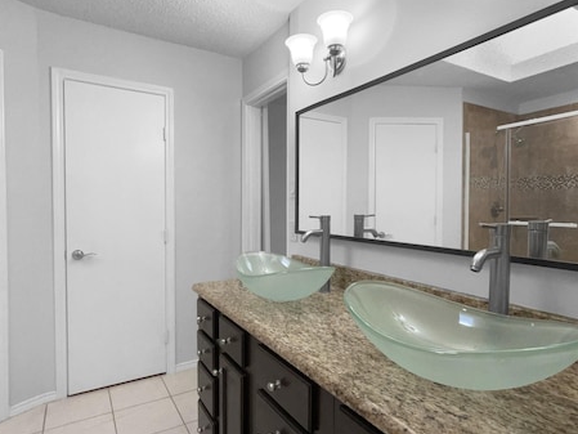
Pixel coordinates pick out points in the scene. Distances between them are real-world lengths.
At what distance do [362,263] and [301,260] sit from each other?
0.47 m

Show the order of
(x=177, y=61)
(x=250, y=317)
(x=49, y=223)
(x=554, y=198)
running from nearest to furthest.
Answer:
(x=554, y=198) → (x=250, y=317) → (x=49, y=223) → (x=177, y=61)

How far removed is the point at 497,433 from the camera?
1.86 ft

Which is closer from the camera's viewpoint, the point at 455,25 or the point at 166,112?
the point at 455,25

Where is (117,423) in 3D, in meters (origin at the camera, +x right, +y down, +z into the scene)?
(-1.04, 1.25, 2.02)

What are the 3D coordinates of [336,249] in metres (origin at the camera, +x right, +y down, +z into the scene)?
(0.25, 0.18, 1.82)

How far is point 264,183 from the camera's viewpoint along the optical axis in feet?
9.87

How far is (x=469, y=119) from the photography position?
121 cm

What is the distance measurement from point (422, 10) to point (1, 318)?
2661mm

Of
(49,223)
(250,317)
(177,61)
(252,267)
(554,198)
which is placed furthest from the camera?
(177,61)

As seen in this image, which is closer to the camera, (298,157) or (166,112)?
(298,157)

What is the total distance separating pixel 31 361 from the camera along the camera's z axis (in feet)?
7.11

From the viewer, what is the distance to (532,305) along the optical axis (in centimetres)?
100

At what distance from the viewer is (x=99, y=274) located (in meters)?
2.43

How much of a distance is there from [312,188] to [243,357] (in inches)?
42.1

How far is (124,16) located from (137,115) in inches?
23.4

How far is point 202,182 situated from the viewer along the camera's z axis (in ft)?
9.27

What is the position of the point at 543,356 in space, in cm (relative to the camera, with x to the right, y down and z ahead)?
(42, 23, 56)

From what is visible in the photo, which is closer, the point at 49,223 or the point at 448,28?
the point at 448,28

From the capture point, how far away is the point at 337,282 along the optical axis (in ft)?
5.59

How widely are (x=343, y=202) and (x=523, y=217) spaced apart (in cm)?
84

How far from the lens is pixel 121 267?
2501 mm

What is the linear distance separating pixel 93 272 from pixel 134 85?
134 centimetres
